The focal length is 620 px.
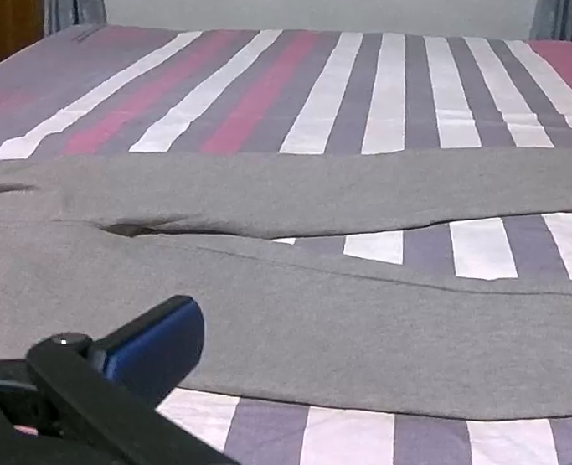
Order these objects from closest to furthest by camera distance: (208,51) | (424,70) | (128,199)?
(128,199), (424,70), (208,51)

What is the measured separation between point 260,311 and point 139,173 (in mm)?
291

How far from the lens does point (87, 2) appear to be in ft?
7.037

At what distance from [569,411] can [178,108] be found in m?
0.756

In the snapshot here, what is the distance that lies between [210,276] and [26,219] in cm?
22.6

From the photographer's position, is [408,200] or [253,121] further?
[253,121]

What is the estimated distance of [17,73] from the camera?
3.901 ft

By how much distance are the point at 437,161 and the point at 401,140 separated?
88mm

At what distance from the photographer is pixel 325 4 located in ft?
7.064

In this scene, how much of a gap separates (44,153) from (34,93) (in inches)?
12.58

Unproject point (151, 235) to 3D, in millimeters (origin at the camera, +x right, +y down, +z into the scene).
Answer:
(-133, 4, 606)

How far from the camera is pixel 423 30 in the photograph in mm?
2148

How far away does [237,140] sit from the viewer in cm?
83.4

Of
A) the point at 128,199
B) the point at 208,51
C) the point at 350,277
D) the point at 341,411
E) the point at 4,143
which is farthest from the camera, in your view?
the point at 208,51

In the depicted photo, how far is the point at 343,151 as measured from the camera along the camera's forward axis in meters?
0.798

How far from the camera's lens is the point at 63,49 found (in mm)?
1369

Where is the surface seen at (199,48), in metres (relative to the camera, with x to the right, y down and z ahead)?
(-0.205, -0.410, 1.371)

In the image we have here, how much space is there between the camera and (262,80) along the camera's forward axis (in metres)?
1.113

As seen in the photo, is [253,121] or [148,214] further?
[253,121]

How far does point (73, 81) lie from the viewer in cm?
113.1

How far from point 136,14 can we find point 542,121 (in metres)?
1.805

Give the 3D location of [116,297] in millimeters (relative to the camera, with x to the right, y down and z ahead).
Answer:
(-144, 57, 517)
